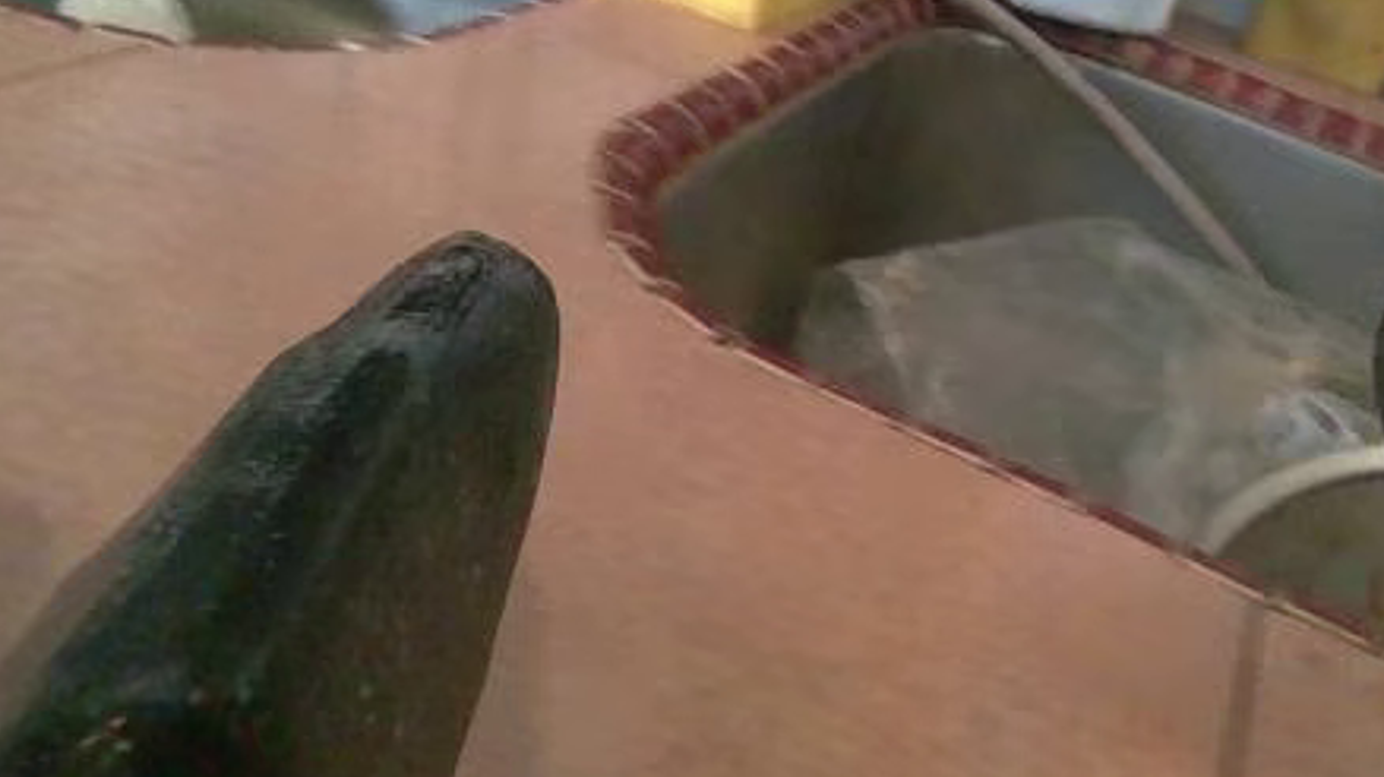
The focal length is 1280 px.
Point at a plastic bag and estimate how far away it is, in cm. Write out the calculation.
Position in the image: (1101, 358)
Edge pixels: (879, 255), (1309, 456)
Size in pixels = √((1309 − 879)² + (456 − 255)²) = 475 px
Physical size ≈ 17.4 cm
Distance from the camera = focal length × physical size / size in pixels = 1280 × 17.4 / 475 = 46.9 cm
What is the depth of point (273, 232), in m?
0.25
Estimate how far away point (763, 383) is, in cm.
24.4
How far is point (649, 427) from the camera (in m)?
0.22
